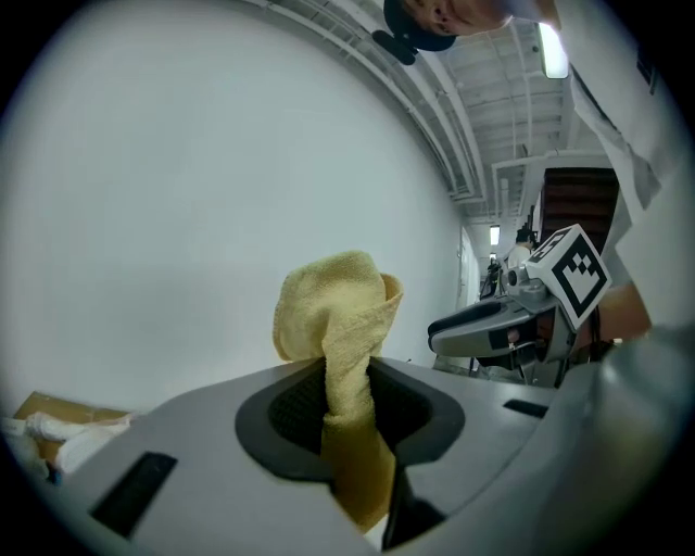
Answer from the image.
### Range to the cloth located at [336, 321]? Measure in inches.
3.9 in

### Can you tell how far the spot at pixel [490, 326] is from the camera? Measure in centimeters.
11.9 cm

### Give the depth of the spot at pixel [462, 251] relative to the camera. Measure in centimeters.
256.4 cm

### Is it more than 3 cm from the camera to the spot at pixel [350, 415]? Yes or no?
Yes

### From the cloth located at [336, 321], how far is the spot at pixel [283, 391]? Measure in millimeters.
49 mm

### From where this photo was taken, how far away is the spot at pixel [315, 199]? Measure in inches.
22.9 in

